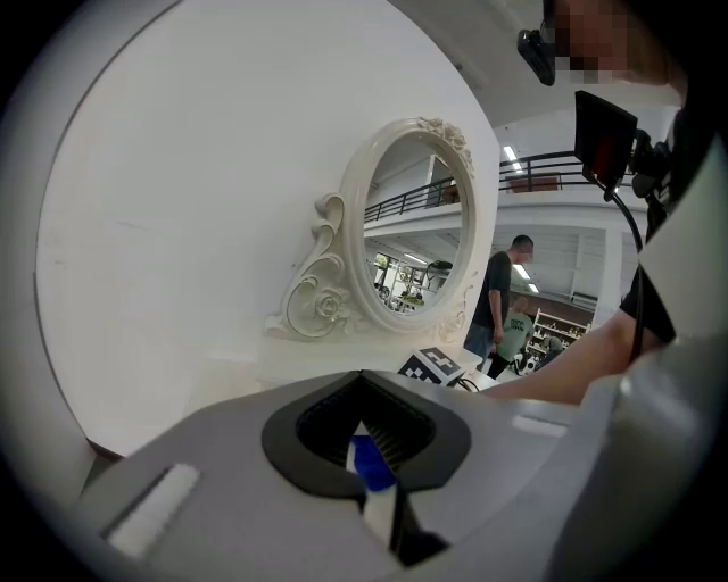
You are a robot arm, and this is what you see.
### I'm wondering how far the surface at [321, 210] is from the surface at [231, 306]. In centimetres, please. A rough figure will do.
roughly 28 cm

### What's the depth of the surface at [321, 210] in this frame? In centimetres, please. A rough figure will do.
roughly 35 cm

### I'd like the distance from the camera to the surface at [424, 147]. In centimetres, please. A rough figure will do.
roughly 45 cm

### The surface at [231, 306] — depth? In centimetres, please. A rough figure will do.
roughly 31 cm

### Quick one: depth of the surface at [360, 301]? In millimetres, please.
roughly 399 mm

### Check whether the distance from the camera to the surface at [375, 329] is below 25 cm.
no

